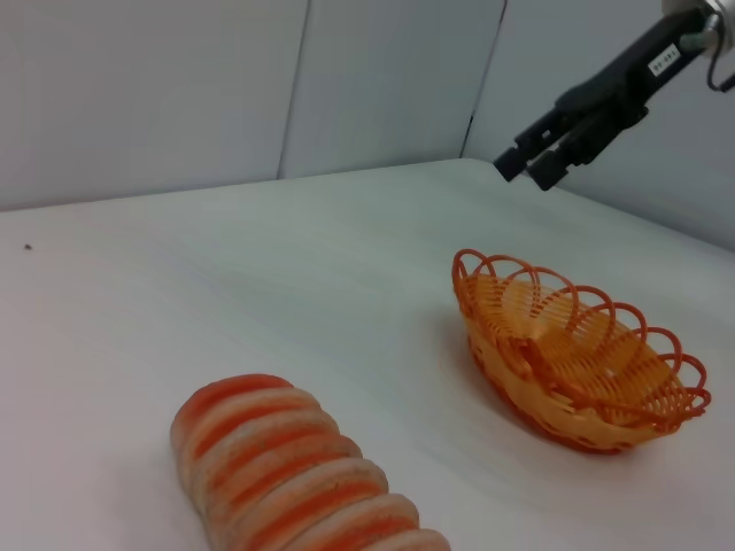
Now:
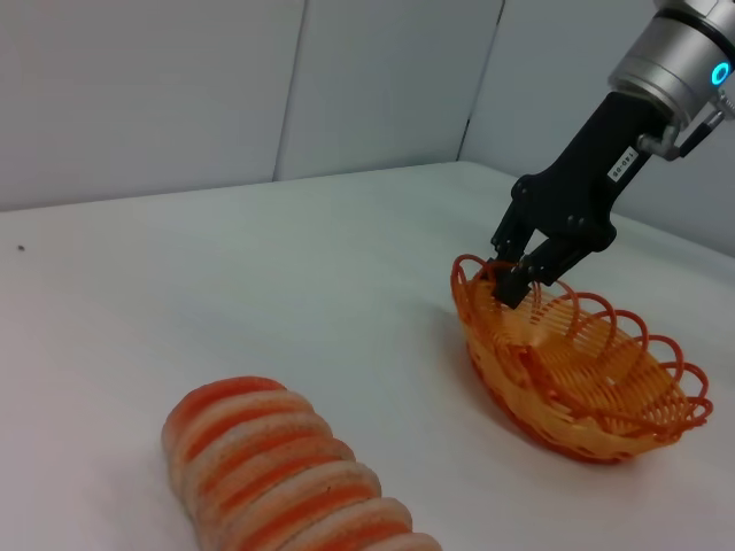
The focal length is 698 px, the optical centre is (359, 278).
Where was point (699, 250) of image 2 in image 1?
[699, 242]
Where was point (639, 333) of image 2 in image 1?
[637, 325]
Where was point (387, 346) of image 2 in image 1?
[390, 341]
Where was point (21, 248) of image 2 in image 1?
[27, 247]
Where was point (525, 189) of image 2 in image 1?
moved
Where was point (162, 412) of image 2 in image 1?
[169, 410]
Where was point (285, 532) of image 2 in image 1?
[294, 527]
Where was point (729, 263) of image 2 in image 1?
[729, 255]
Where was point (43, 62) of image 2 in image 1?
[44, 61]
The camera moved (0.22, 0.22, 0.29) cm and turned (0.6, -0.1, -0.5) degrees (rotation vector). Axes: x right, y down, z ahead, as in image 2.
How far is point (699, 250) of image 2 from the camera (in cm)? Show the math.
Same point in image 1: (699, 242)
Lens distortion: small
With the camera's turn undone = (699, 242) rotated by (-0.6, 0.1, 0.5) degrees = (701, 252)
Shift in x = 701 - 699 = 2 px, too small to triangulate
Depth ≈ 79.1 cm
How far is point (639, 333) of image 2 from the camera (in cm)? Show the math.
Same point in image 1: (637, 325)
Lens distortion: small
With the camera's turn undone = (637, 325) rotated by (-0.6, 0.1, 0.5) degrees = (638, 335)
Shift in y = 335 - 333 = 2 px, too small to triangulate
Depth ≈ 51.2 cm
